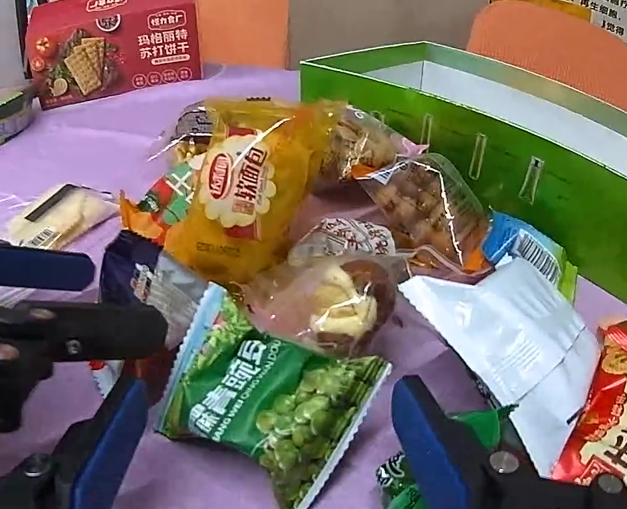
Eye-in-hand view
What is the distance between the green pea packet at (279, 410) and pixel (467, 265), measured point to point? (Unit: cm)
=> That's roughly 12.2 cm.
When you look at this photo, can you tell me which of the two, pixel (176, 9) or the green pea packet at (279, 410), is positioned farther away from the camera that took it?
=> Pixel (176, 9) is further.
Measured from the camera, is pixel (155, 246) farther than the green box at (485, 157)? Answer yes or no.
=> no
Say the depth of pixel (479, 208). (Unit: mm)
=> Somewhere near 211 mm.
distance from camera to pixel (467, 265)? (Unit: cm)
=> It's 19.0 cm away.
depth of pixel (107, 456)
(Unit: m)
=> The camera is 0.071 m from pixel (107, 456).
